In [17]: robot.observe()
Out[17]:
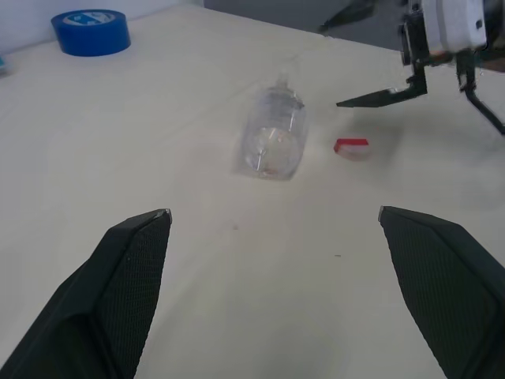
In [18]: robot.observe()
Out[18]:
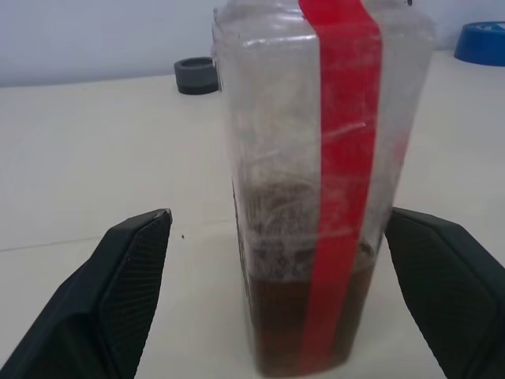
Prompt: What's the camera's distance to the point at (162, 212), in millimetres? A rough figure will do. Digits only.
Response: 94

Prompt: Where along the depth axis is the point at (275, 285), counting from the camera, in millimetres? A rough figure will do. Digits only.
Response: 93

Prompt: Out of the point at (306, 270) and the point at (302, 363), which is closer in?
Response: point at (306, 270)

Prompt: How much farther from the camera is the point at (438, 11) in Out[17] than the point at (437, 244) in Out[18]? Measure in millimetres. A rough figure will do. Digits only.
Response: 139

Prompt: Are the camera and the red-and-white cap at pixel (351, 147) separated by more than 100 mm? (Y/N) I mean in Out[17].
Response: Y

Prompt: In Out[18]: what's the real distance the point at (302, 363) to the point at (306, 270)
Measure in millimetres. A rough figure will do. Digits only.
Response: 52

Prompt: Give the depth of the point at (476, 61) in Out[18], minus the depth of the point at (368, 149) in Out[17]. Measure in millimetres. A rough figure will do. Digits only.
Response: 138

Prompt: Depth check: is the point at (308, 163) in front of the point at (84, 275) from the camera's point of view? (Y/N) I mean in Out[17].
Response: N

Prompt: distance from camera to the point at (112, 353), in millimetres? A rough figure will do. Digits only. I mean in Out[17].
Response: 61

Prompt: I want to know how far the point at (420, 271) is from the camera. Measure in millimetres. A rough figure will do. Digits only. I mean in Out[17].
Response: 80

